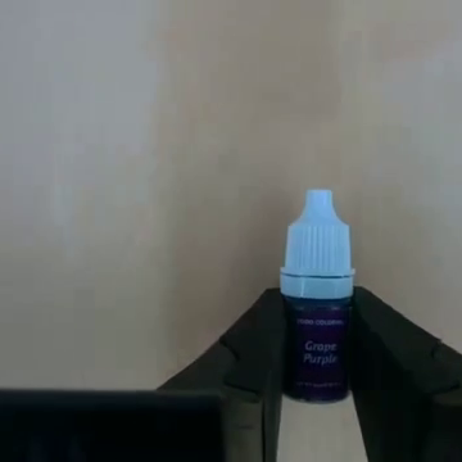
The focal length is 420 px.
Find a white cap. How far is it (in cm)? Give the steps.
Pixel: (317, 271)
Endpoints: (317, 190), (317, 298)
Apparent span = 298 - 190 = 108 px
Physical span ≈ 2.3 cm
Distance = focal length · physical span / apparent span = 420 · 2.3 / 108 = 8.9 cm
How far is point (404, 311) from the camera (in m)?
0.11
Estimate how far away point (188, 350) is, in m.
0.10
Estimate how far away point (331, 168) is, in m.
0.11
